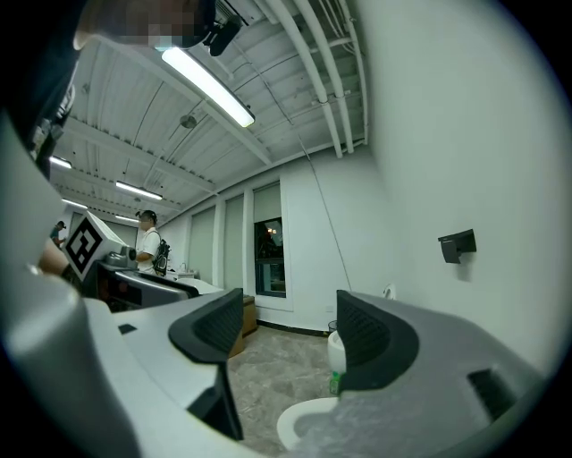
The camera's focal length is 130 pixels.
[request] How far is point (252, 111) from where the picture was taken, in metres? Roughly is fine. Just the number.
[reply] 1.45
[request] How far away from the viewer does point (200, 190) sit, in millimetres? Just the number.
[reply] 3264
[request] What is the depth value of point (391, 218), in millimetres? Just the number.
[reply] 1427
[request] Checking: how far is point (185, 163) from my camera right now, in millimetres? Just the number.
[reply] 2179
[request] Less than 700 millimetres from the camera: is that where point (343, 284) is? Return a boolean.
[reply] false
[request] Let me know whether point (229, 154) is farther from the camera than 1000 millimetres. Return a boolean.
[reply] true
